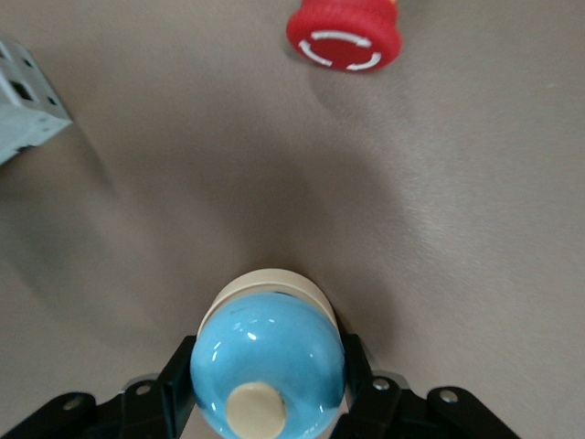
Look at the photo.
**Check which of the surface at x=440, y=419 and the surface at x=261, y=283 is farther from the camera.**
The surface at x=261, y=283.

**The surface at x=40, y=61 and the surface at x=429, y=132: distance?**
15.9 cm.

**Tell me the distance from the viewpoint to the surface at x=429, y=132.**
13.3 cm.

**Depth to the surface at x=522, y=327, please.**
14.1 cm.

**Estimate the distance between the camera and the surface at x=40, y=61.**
14.4 cm.

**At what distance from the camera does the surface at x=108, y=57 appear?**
14.1 cm.

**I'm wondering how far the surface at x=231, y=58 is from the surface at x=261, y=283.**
8.9 cm.

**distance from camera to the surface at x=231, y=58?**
13.6 cm.

